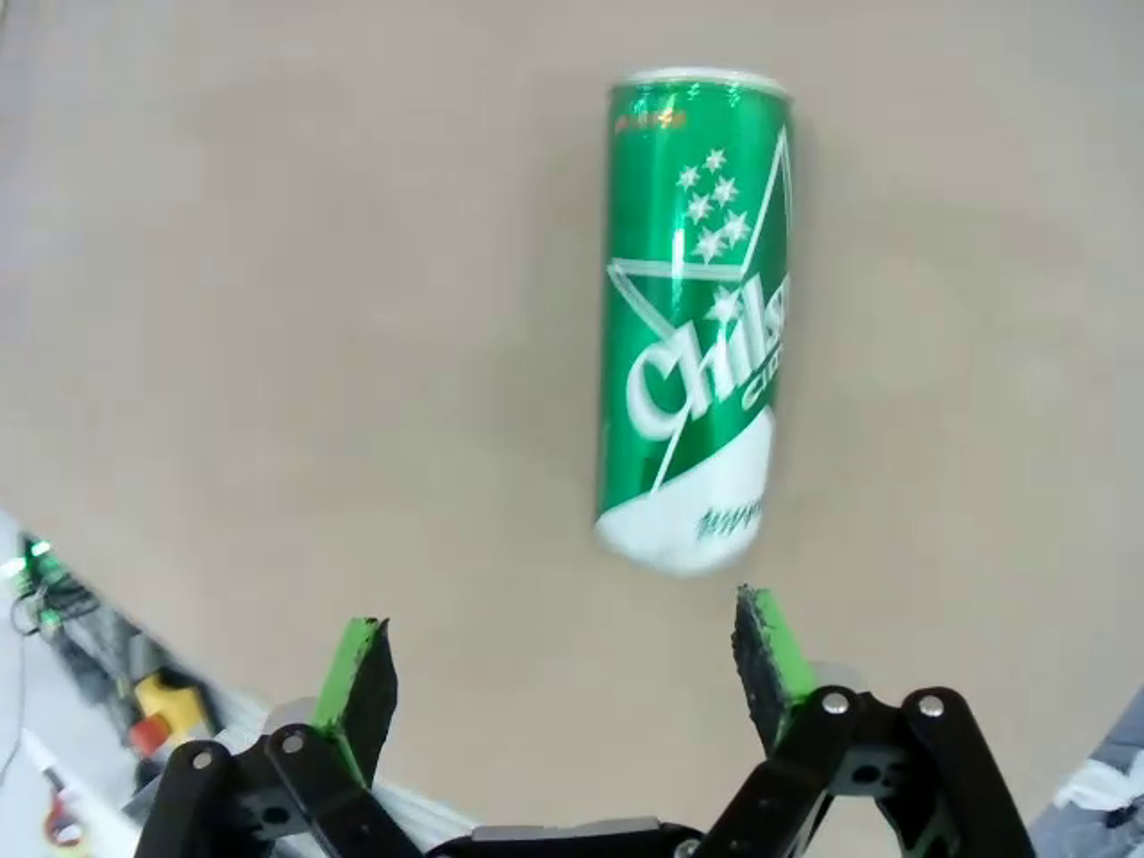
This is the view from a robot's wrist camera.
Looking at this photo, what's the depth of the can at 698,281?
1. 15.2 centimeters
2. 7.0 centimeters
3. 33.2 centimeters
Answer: 1.
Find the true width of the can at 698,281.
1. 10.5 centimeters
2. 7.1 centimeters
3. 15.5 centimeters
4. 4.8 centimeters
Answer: 4.
